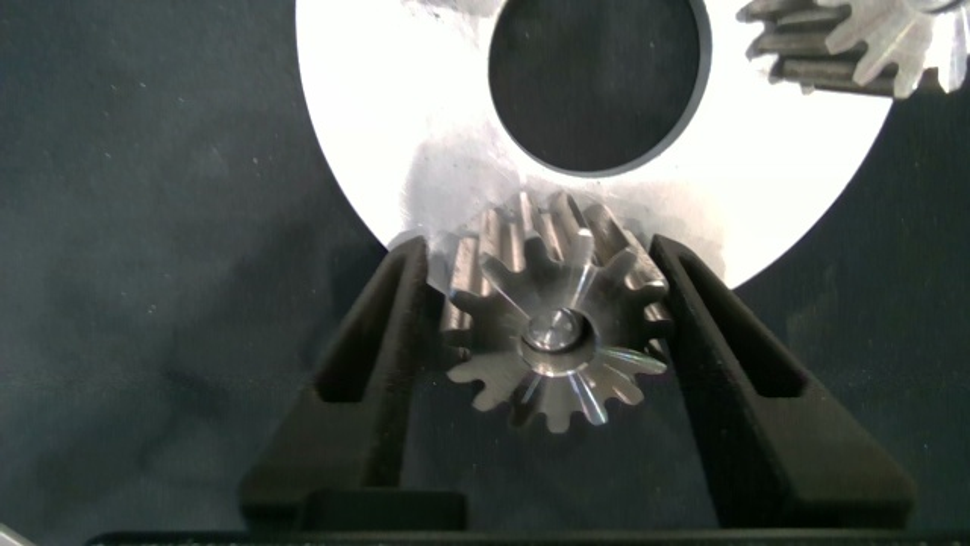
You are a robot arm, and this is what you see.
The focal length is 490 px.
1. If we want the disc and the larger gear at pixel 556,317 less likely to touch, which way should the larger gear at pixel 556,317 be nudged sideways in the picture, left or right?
left
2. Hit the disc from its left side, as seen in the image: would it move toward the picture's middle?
no
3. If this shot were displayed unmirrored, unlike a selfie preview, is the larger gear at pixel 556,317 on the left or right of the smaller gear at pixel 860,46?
left
